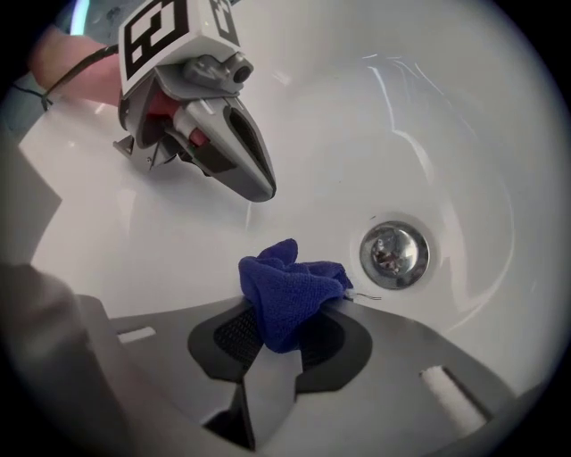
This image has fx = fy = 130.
Along the camera's viewing axis, the spot at pixel (326, 294) is 0.075 meters out.
Looking through the camera, the small blue cloth @ (290, 290) is about 0.075 meters away.
Measured from the camera, the chrome drain @ (394, 254) is 0.102 meters away.
